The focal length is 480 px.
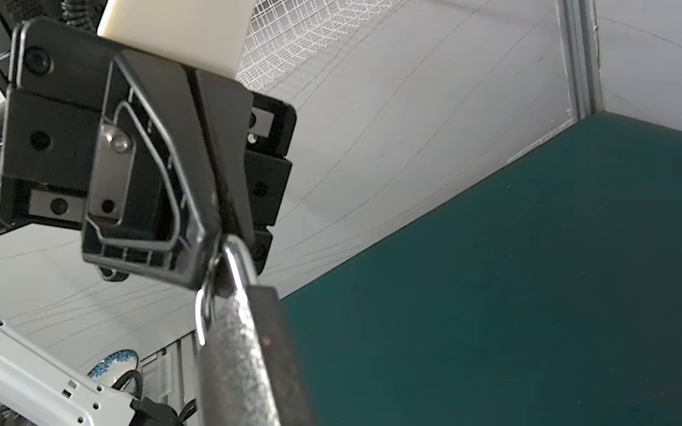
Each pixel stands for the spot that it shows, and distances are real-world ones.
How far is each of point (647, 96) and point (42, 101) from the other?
2.725 ft

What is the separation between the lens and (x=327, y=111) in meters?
0.738

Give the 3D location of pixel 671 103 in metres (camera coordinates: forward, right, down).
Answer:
(0.755, 0.436, -0.131)

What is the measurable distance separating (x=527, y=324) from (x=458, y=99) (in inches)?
14.55

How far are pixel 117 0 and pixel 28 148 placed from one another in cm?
5.2

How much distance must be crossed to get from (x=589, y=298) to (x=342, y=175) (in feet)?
1.221

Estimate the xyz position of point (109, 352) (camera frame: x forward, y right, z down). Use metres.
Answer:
(0.753, -0.402, 0.226)

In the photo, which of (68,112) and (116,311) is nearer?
(68,112)

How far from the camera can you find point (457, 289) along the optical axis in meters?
0.647

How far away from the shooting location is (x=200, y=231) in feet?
0.330

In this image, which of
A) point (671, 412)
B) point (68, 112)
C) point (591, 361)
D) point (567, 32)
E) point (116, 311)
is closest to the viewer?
point (68, 112)

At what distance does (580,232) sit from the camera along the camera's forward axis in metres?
0.654

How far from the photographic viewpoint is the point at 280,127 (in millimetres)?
194

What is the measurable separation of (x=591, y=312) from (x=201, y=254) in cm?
54.2

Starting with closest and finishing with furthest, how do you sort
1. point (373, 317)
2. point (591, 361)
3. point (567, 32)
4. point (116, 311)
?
point (591, 361) → point (373, 317) → point (116, 311) → point (567, 32)

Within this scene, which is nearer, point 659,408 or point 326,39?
point 659,408

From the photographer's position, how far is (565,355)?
1.691 ft

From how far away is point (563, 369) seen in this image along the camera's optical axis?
502mm

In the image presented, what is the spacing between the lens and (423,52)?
76.0 centimetres

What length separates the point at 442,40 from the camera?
765 mm

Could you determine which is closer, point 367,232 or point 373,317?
point 373,317

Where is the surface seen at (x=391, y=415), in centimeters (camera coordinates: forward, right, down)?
(52.2, 5.3, 21.1)

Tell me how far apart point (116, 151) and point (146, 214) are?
2.0cm
